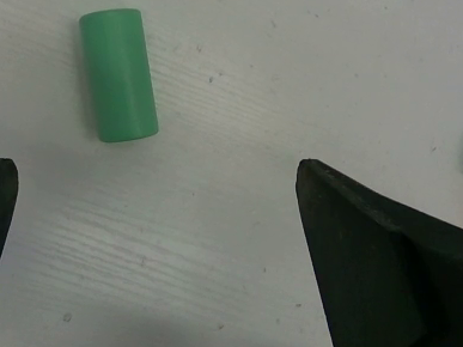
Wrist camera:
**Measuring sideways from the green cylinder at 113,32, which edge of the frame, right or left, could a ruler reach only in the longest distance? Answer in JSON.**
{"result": "right"}

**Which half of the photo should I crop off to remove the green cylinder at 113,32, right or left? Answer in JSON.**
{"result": "left"}

